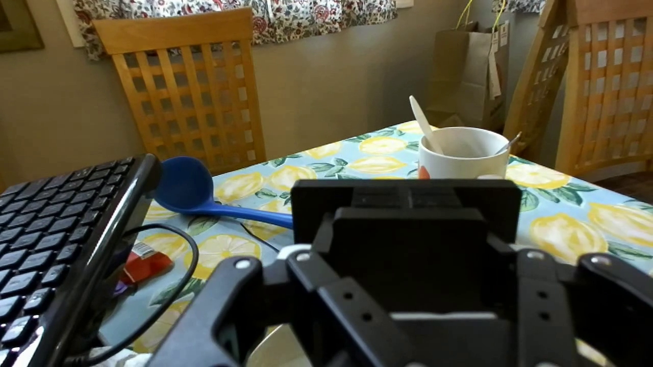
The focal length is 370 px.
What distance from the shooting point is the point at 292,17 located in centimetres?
132.7

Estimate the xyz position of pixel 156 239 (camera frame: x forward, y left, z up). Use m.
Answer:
(0.445, 0.205, -0.063)

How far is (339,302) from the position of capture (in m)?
0.092

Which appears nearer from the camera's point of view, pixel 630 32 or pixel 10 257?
pixel 10 257

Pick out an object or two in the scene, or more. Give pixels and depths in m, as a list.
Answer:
- white mug (458, 160): 0.331 m

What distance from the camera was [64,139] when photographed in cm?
112.1

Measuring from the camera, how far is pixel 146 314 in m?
0.343

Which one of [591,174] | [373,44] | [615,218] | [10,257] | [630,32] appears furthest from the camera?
[373,44]

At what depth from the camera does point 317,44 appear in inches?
56.54

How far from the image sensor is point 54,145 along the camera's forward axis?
111.5cm

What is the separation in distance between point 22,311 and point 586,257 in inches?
9.74

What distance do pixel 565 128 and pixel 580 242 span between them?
0.778m

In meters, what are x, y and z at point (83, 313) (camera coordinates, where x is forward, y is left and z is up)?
(0.191, 0.126, -0.065)

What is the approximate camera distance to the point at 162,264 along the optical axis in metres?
0.390

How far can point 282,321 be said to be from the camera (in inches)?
4.65

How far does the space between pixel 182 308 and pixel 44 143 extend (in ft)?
3.471

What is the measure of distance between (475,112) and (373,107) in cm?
48.9

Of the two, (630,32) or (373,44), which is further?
(373,44)
